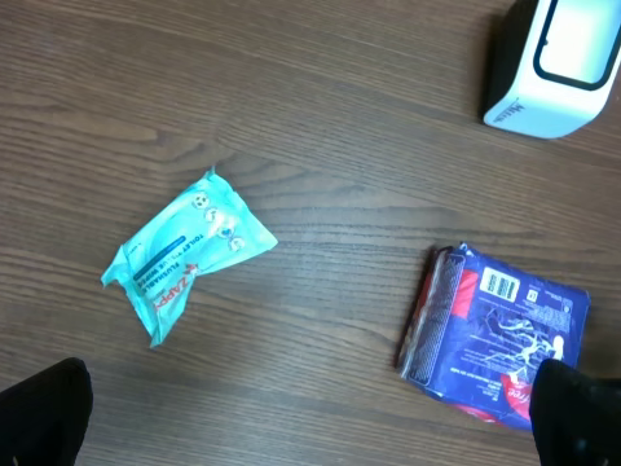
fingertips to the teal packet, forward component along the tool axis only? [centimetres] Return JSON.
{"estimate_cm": 22}
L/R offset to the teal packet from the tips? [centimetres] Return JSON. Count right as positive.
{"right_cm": -8}
